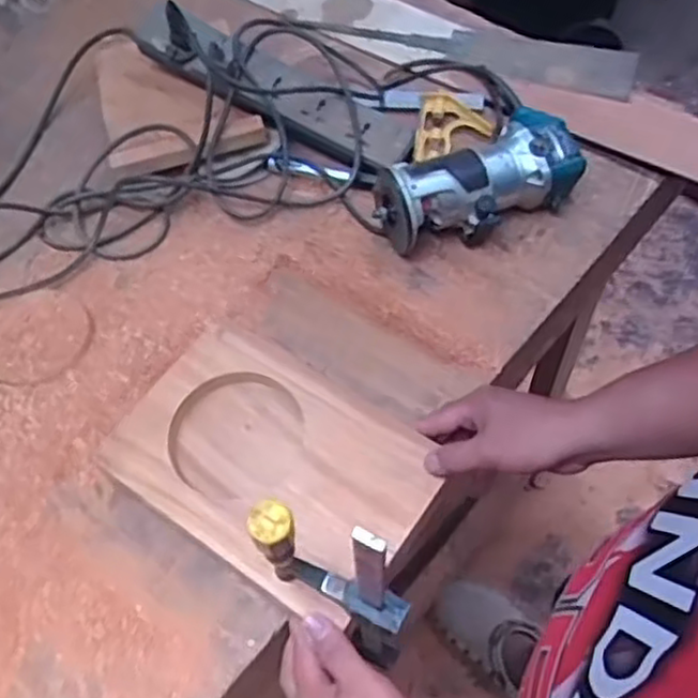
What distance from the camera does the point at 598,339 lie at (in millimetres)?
1688

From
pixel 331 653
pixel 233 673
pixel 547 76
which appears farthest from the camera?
pixel 547 76

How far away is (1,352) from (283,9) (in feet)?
1.95

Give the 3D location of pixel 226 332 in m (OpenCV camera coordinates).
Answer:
(-0.110, -0.015, 0.697)

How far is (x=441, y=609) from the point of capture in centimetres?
136.3

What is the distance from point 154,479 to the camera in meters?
0.62

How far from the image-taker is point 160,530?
25.89 inches

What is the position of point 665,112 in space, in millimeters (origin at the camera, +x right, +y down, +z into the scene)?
(355, -265, 861)

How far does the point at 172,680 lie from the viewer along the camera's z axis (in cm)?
60.0

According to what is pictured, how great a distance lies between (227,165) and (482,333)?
1.109 feet

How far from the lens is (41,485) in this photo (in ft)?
2.25

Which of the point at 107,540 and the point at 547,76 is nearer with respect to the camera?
the point at 107,540

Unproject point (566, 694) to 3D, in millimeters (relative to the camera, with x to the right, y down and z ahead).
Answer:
(100, 159, 357)

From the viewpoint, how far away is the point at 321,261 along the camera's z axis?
0.78m

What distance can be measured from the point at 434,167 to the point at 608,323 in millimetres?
1104

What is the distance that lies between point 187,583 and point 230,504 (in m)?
0.08

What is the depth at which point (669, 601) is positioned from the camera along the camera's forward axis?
328 mm

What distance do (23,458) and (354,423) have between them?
0.30 m

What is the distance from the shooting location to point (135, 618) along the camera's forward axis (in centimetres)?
62.5

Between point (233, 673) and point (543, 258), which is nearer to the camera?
point (233, 673)

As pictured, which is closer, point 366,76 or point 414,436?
point 414,436

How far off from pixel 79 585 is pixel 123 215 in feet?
1.29

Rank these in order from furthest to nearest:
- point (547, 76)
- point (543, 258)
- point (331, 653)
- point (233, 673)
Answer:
point (547, 76), point (543, 258), point (233, 673), point (331, 653)
